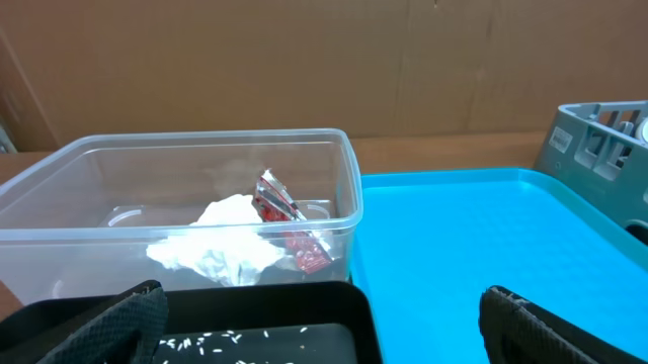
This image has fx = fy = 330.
Say which is more distant from the camera: point (x=442, y=78) or point (x=238, y=323).
Point (x=442, y=78)

Depth of point (x=55, y=284) from the viewer?
26.3 cm

Give me the depth of point (x=572, y=338).
6.4 cm

What's the z-distance of point (x=396, y=28) from the camera?
52.7 cm

